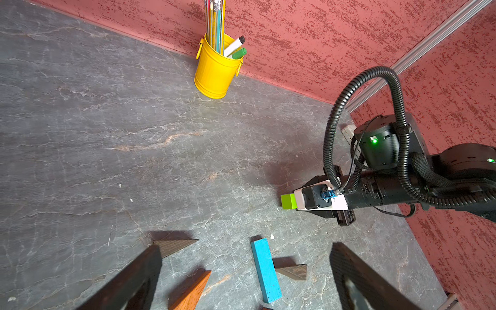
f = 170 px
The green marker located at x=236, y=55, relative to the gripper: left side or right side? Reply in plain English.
My answer: left.
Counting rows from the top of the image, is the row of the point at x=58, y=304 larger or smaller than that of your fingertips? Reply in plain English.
The row number is larger for the point at x=58, y=304.
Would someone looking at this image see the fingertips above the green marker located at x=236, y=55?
No.
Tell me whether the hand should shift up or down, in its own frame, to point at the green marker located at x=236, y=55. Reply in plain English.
Move the gripper up.
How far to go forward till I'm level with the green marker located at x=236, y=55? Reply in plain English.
About 40.7cm, forward only.
